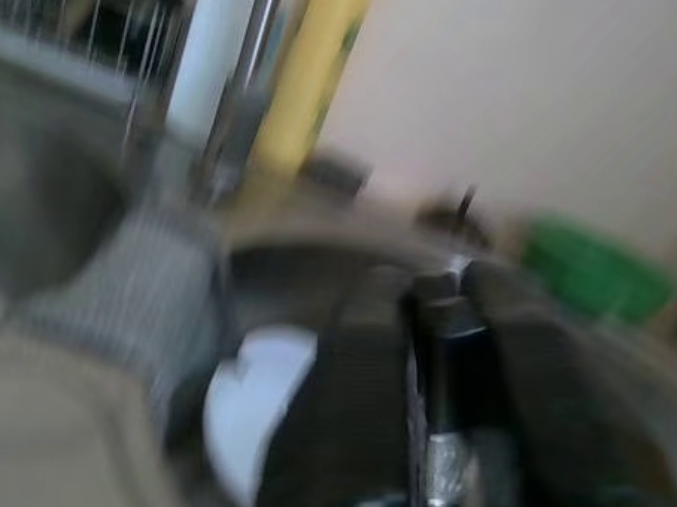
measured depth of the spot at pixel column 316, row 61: 18in.
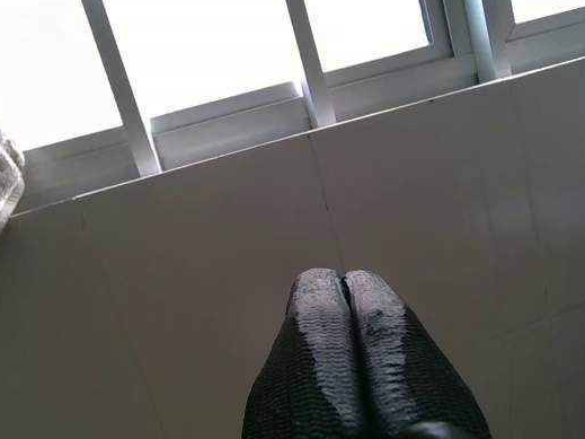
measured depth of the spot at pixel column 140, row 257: 14in.
